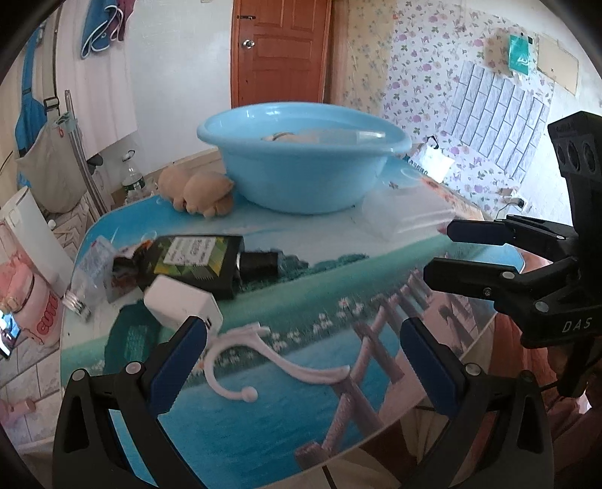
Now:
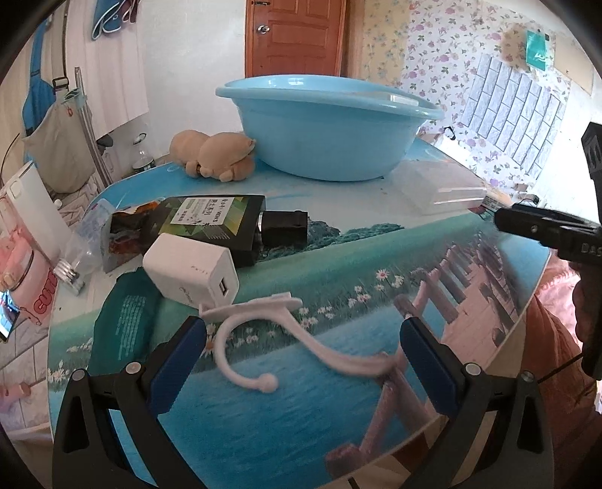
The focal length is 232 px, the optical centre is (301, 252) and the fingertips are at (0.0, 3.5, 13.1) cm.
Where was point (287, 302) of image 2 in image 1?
[259, 331]
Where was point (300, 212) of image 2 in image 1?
[271, 253]
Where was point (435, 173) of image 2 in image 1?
[401, 202]
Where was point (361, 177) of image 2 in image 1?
[332, 209]
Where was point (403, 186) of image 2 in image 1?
[371, 215]
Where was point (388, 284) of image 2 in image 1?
[349, 311]
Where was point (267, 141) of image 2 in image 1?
[245, 180]
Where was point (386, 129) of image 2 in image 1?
[354, 167]
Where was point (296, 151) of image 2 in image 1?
[271, 191]
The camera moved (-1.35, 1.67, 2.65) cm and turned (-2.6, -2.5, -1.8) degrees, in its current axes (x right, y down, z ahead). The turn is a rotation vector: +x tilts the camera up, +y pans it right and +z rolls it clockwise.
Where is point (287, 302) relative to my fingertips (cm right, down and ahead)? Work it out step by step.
Match in image 1: (259, 331)
Lens distortion: too large to triangulate
Estimated depth ≈ 11.9 cm
Right of the camera = (x − centre x) × depth ÷ focal length = (287 − 301) × 11.9 ÷ 232 = -0.7 cm
Down from the camera = (y − centre y) × depth ÷ focal length = (302 − 252) × 11.9 ÷ 232 = 2.6 cm
Offset = (right, down, depth) − fingertips = (-0.7, 2.6, 11.9) − (0.0, 3.5, 13.1) = (-0.7, -0.9, -1.2) cm
Between the fingers? maybe
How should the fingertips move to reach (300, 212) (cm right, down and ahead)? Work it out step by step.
Match in image 1: (271, 253)
Lens distortion: small
With the camera's turn undone = (271, 253) rotated by (2.6, 2.5, 1.8) degrees = (281, 242)
Disparity in y = 242 − 212 = 30 px
Pixels from centre = 242 − 252 = -10 px
Depth = (focal length × move down − pixels from centre × move ahead) ÷ disparity = (232 × 1.67 − (-10) × 2.65) ÷ 30 = (387.44 − (-26.5)) ÷ 30 = 413.94 ÷ 30 = 13.8 cm
Right of the camera = (x − centre x) × depth ÷ focal length = (300 − 301) × 13.8 ÷ 232 = -0.1 cm
Down from the camera = (y − centre y) × depth ÷ focal length = (212 − 252) × 13.8 ÷ 232 = -2.4 cm
Offset = (right, down, depth) − fingertips = (-0.1, -2.4, 13.8) − (0.0, 3.5, 13.1) = (-0.1, -5.9, 0.7) cm
Between the fingers? no
